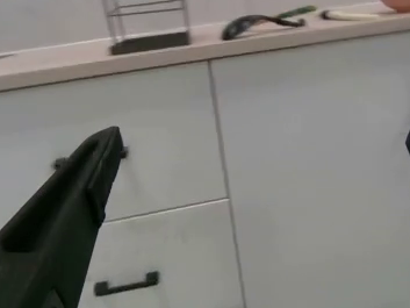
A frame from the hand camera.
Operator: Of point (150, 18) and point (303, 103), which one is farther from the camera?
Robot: Point (150, 18)
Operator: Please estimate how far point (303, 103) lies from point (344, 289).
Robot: 14.9 inches
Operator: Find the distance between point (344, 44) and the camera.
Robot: 21.8 inches
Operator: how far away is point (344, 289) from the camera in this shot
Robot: 27.9 inches
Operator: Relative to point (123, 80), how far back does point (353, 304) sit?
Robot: 7.4 inches
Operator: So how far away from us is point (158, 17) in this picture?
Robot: 42.8 inches
